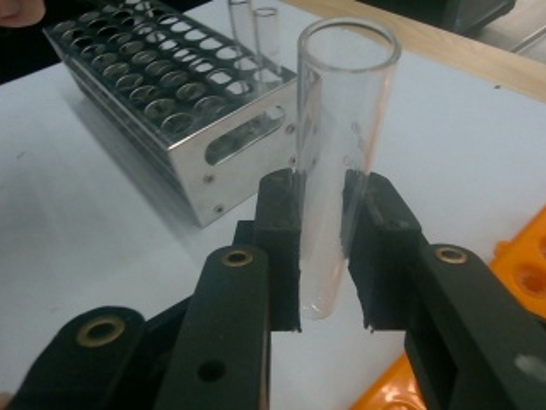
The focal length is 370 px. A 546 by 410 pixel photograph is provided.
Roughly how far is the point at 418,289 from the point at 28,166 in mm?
362

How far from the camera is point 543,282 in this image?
15.9 centimetres

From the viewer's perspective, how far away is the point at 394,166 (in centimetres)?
28.1

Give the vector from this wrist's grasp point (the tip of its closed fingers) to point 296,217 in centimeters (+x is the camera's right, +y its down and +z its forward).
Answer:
(-1.0, -0.4, -3.0)

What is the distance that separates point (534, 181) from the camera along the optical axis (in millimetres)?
253

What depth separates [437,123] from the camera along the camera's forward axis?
1.008ft

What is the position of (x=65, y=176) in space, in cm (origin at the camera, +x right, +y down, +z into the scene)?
(-17.4, -2.4, 32.1)

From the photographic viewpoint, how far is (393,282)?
0.08m

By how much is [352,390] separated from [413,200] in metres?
0.14

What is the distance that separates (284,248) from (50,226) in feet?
0.88

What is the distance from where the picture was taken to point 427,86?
0.34 meters

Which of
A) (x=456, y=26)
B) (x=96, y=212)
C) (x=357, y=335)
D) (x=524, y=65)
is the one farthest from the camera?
(x=456, y=26)

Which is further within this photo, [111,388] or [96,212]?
[96,212]

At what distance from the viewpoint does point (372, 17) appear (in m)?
0.49

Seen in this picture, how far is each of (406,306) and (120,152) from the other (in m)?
0.31

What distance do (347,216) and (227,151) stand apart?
176 mm

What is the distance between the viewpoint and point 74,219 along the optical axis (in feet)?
0.94

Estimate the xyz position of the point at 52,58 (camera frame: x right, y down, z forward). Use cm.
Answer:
(-28.6, -19.0, 49.6)

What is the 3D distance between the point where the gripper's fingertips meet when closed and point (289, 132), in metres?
0.17

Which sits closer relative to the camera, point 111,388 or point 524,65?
point 111,388

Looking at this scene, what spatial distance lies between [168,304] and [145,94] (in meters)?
0.14

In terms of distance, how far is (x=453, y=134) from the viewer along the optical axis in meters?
0.30

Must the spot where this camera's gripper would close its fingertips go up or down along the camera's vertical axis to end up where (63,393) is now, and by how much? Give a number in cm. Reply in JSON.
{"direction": "down", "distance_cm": 1.8}

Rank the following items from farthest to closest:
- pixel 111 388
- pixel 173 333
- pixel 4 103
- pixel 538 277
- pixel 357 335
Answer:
pixel 4 103
pixel 357 335
pixel 538 277
pixel 173 333
pixel 111 388

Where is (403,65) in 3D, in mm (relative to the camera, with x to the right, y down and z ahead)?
(134, -142, 371)

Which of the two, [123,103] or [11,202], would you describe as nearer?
[123,103]

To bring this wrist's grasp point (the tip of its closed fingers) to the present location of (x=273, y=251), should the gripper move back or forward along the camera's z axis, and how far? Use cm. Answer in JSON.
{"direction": "back", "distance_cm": 3.3}
